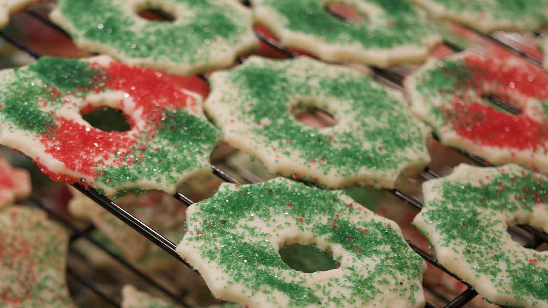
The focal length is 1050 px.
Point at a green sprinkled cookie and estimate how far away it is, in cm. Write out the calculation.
Location: (286, 290)
Edges: (187, 220), (422, 295)
Apparent size = sqrt((422 - 187)^2 + (295 - 220)^2) = 247 px
Physical size ≈ 5.8 cm
Depth = focal length * physical size / apparent size = 1050 * 5.8 / 247 = 24.7 cm
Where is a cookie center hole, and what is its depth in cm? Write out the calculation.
Location: (307, 258)
Edges: (278, 252), (338, 265)
Apparent size = sqrt((338 - 278)^2 + (265 - 252)^2) = 61 px
Physical size ≈ 1.9 cm
Depth = focal length * physical size / apparent size = 1050 * 1.9 / 61 = 32.7 cm
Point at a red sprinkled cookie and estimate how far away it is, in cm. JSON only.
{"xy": [1, 272], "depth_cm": 30.5}
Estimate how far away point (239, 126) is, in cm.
28.1
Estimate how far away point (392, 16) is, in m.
0.337
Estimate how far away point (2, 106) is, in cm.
26.9
